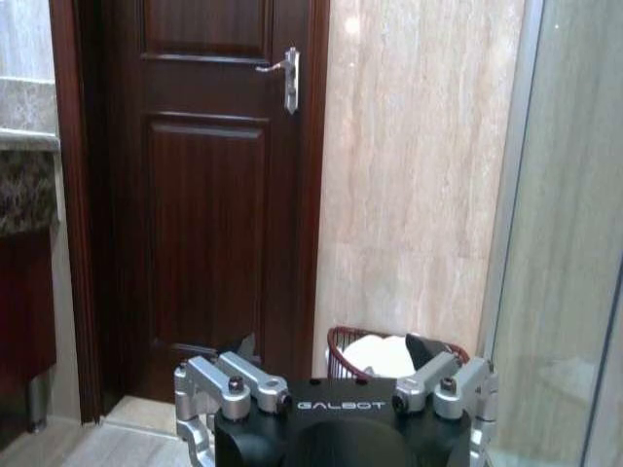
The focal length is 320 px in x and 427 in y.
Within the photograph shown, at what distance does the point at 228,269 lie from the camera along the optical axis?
1094mm

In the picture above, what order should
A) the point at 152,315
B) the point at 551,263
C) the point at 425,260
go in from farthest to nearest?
the point at 152,315 → the point at 425,260 → the point at 551,263

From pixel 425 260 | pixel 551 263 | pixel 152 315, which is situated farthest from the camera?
pixel 152 315

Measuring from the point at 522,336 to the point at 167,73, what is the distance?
1.19 metres

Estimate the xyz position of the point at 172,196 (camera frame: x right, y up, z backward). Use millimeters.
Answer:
(-484, 113, -1073)

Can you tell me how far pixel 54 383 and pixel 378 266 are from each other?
1157mm

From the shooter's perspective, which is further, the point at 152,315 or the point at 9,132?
the point at 152,315

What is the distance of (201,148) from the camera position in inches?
40.88

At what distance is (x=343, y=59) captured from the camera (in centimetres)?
85.8

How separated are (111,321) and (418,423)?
128.3 cm

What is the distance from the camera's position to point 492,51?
0.81 m

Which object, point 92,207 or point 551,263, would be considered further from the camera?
point 92,207

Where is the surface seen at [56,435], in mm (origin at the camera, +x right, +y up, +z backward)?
(-888, -504, -1082)

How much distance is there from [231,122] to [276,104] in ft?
0.51

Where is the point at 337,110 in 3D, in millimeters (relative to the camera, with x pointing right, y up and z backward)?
(62, 270, -878)

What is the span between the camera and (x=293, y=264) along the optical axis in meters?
1.06

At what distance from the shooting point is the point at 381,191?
0.89m

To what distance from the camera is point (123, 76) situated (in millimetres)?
1030

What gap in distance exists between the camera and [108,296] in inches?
43.60

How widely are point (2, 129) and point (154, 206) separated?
443 mm

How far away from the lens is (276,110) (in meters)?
0.99

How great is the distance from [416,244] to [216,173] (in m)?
0.66

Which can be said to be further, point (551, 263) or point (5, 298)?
point (5, 298)
